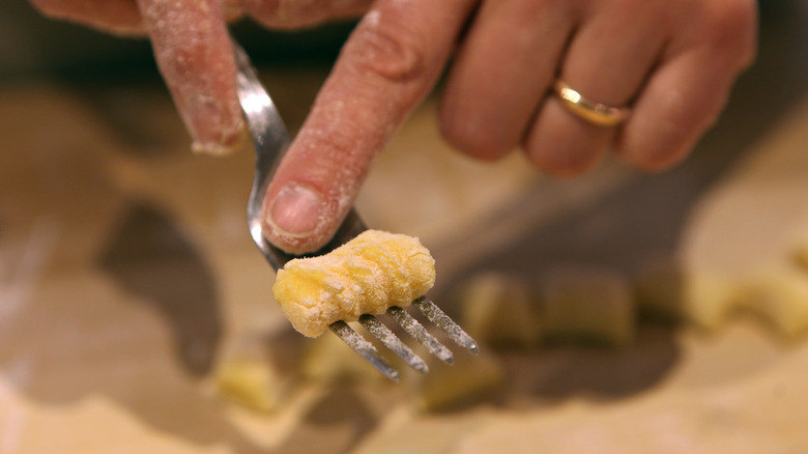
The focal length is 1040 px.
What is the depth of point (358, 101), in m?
0.255
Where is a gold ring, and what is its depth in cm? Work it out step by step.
Location: (589, 107)
Edges: (553, 90), (623, 121)
Size in pixels = sqrt((623 - 553)^2 + (121 - 90)^2) = 77 px
Real size ≈ 2.1 cm
Distance = focal length * real size / size in pixels = 1040 * 2.1 / 77 = 28.4 cm
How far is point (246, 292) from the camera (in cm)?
35.2
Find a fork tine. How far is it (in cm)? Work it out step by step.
Location: (364, 348)
Edges: (334, 322), (398, 378)
Size in pixels = sqrt((398 - 334)^2 + (378 - 322)^2) = 85 px
Real size ≈ 1.9 cm
Distance = focal length * real size / size in pixels = 1040 * 1.9 / 85 = 23.2 cm
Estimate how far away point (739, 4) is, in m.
0.283
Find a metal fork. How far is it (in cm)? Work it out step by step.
Location: (351, 228)
Edges: (233, 41), (426, 371)
Size in pixels = sqrt((426 - 233)^2 + (371 - 41)^2) = 382 px
Real size ≈ 9.5 cm
Distance = focal length * real size / size in pixels = 1040 * 9.5 / 382 = 25.9 cm
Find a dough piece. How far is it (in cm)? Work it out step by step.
Location: (353, 280)
Edges: (279, 303), (430, 257)
Size in pixels = sqrt((430 - 279)^2 + (303 - 257)^2) = 158 px
Real size ≈ 3.5 cm
Distance = focal length * real size / size in pixels = 1040 * 3.5 / 158 = 23.0 cm
